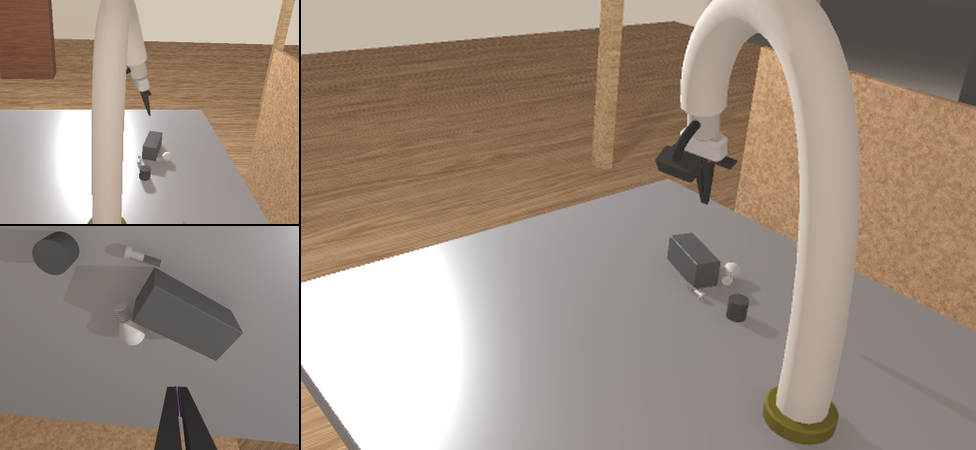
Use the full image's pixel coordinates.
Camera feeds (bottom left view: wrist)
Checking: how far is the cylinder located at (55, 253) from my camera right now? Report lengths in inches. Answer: 7.7 in
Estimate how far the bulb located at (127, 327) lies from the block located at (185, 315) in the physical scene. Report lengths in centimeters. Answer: 6.8 cm
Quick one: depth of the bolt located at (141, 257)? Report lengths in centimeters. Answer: 21.5 cm
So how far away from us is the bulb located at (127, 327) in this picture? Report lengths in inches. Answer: 9.7 in
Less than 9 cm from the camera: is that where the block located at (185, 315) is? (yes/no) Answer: no
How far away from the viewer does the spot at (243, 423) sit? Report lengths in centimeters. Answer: 39.0 cm
